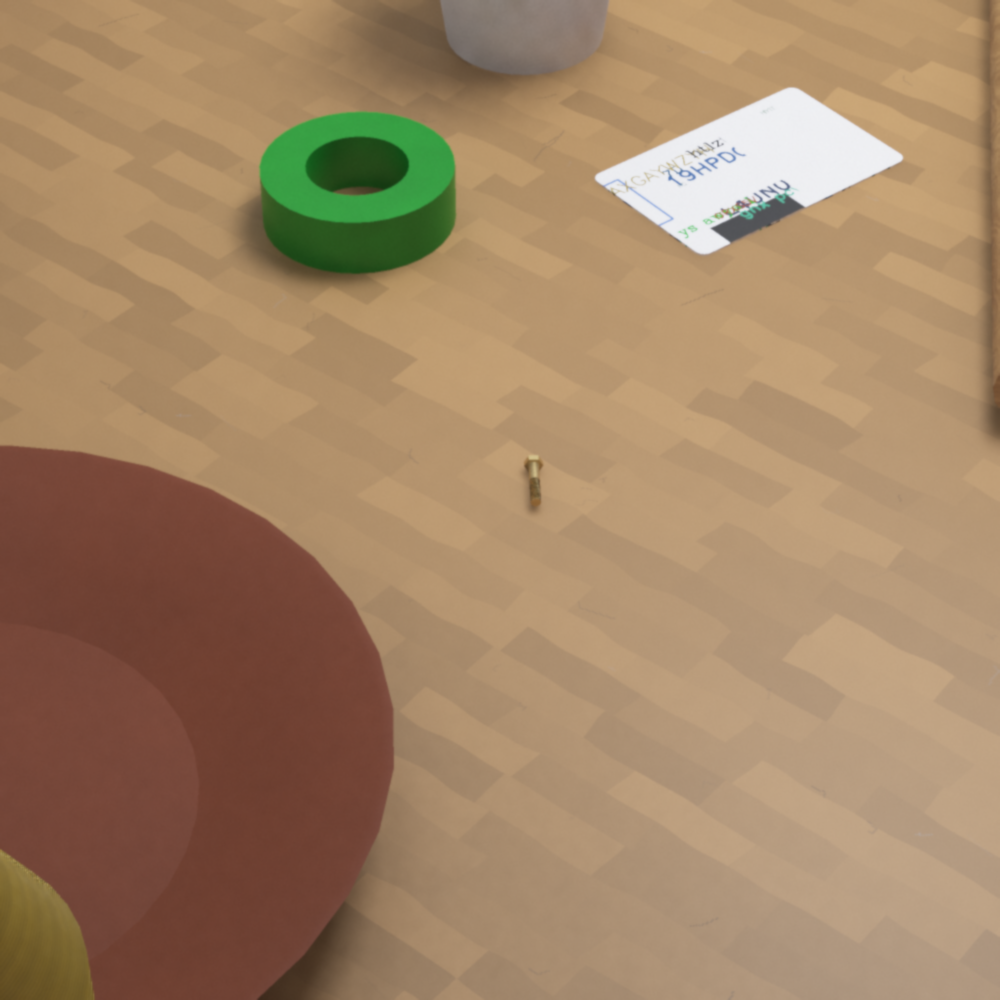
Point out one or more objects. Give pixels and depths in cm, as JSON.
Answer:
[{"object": "card", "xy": [747, 170], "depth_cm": 86.2}]

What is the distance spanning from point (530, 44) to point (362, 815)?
0.352m

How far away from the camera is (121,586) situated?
0.704 metres

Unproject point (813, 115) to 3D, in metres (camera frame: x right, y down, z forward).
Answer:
(0.102, -0.126, 0.885)

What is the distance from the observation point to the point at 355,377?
78.5 cm

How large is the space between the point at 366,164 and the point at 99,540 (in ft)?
0.632

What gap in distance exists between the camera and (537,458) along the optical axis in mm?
750

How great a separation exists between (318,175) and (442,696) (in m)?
0.223

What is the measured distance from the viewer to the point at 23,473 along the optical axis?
0.722 metres

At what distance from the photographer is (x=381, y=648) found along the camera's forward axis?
2.299 ft

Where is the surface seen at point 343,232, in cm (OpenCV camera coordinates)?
(-4.7, -8.0, 81.3)

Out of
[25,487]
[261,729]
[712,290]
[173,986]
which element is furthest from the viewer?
[712,290]

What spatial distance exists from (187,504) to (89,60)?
0.849 feet

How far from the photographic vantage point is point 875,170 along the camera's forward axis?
861mm

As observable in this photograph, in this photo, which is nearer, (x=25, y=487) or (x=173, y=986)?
(x=173, y=986)

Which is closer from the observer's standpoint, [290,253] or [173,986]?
[173,986]

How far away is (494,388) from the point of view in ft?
2.562

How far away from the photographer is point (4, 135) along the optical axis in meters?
0.881
